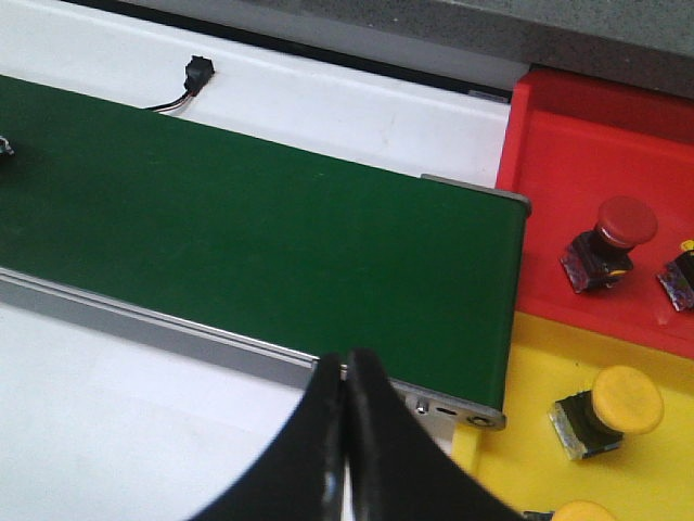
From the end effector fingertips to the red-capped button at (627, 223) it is 30.1 centimetres.
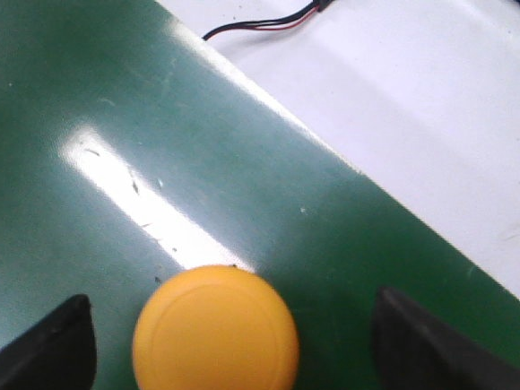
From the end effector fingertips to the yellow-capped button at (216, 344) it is 1.0 centimetres.
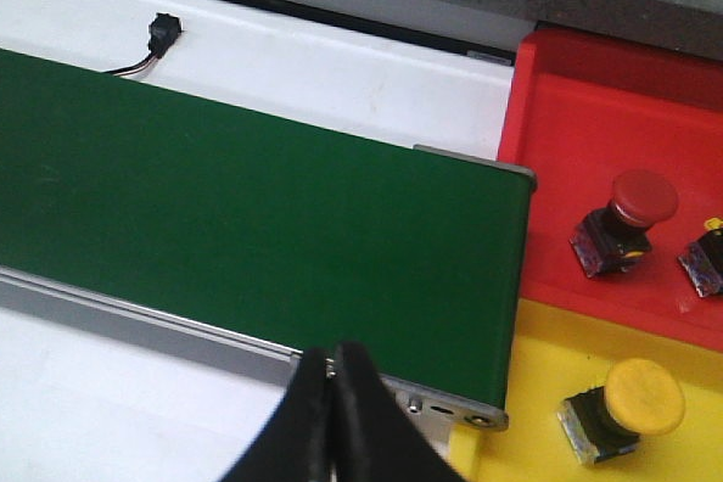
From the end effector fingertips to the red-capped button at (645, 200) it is 30.6 centimetres.
